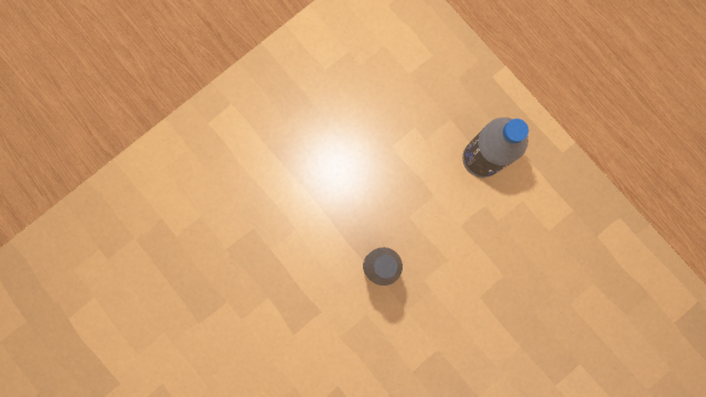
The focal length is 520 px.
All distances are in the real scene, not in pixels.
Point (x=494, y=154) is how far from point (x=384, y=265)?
22 centimeters
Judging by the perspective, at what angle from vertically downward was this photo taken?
7 degrees
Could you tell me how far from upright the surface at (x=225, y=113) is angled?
90 degrees
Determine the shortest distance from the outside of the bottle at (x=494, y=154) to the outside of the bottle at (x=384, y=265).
18 centimeters
